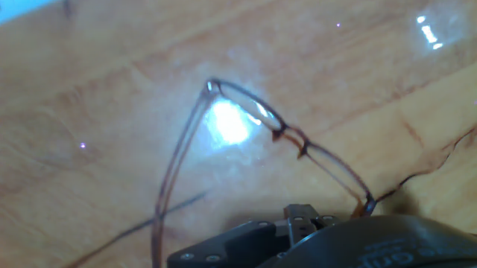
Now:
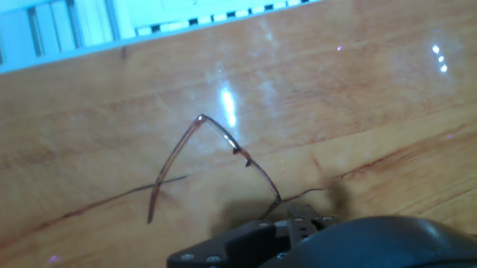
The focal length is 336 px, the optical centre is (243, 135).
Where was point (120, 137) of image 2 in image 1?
[82, 148]
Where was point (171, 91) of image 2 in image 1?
[152, 57]
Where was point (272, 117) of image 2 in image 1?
[324, 69]
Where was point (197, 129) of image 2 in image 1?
[206, 111]
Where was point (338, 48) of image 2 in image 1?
out of view
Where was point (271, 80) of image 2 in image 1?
[310, 10]
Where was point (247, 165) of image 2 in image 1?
[300, 156]
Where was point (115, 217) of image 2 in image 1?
out of view
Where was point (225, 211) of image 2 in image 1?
hidden
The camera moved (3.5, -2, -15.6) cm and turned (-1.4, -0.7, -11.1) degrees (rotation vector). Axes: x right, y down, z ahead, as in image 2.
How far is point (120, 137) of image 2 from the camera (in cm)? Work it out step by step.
Same point in image 1: (82, 148)
Lens distortion: small
Without the rotation = (82, 148) rotated by (1.4, 0.7, 11.1) degrees = (88, 109)
Disparity in x = 88 - 120 = -32 px
Pixels from centre = 88 - 243 = -155 px
Depth = (focal length * move right - pixels from centre * move ahead) / disparity = (336 * 3.5 - (-155) * (-15.6)) / (-32) = (1176 - 2418) / (-32) = -1242 / (-32) = 38.8 cm
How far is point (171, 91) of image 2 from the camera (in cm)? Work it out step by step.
Same point in image 1: (152, 57)
Lens distortion: small
Without the rotation = (152, 57) rotated by (1.4, 0.7, 11.1) degrees = (173, 33)
Disparity in y = 33 - 91 = -58 px
Pixels from centre = 33 - 135 = -102 px
Depth = (focal length * move down - pixels from centre * move ahead) / disparity = (336 * (-2) - (-102) * (-15.6)) / (-58) = (-672 - 1591.2) / (-58) = -2263.2 / (-58) = 39.0 cm
